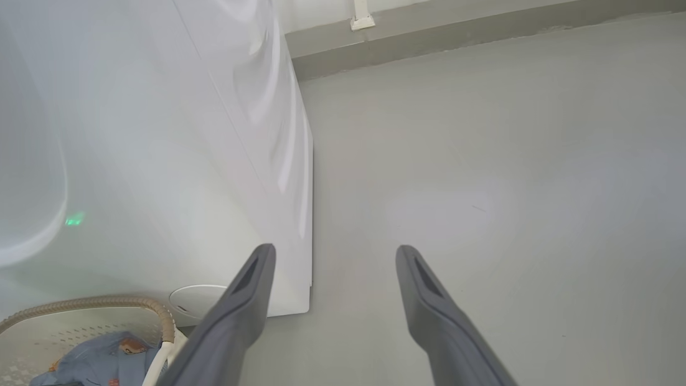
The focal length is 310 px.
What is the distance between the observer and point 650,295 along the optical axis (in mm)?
362

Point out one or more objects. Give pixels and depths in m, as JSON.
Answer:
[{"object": "wall skirting", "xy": [488, 17], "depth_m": 0.818}, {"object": "white washing machine", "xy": [177, 136], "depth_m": 0.186}]

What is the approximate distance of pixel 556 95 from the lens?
25.92 inches

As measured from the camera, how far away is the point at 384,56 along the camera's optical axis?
85.7 centimetres

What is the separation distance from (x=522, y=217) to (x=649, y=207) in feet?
0.56

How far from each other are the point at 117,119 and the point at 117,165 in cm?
3.9

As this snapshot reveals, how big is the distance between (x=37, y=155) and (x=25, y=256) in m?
0.14

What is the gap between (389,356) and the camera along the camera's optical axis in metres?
0.36

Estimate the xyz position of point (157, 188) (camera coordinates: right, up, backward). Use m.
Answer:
(-0.136, 0.003, -0.216)

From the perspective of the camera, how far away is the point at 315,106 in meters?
0.79

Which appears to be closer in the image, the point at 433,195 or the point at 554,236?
the point at 554,236

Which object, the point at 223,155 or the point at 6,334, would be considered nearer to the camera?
the point at 223,155

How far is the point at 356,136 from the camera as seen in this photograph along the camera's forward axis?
67.4 centimetres

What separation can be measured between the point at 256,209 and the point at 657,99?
779mm

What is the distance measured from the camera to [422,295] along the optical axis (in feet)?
0.26

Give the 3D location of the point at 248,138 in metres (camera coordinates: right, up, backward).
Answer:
(-0.082, 0.047, -0.264)

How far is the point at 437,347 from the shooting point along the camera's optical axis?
2.85 inches

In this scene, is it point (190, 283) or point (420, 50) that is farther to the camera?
point (420, 50)
